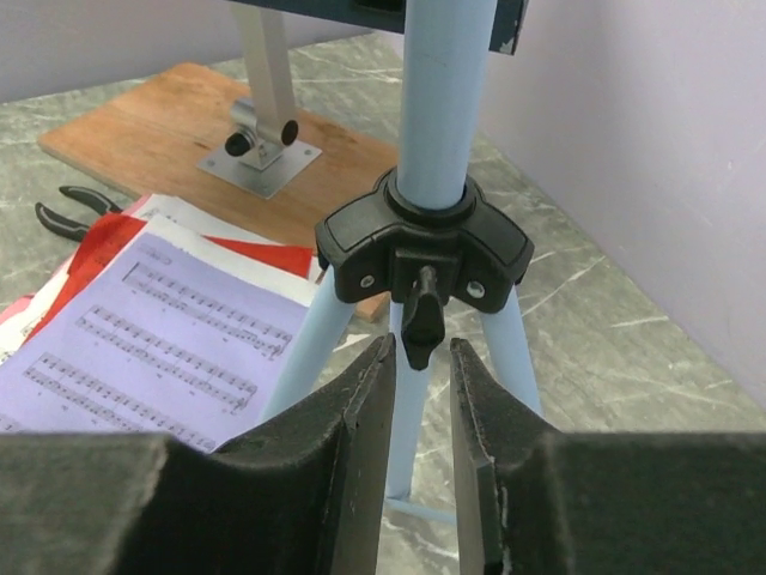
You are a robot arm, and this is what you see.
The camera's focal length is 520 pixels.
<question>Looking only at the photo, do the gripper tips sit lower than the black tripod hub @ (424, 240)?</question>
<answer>yes</answer>
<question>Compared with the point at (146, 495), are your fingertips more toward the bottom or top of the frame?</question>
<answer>top</answer>
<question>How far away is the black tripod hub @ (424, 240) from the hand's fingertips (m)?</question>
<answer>0.032 metres</answer>
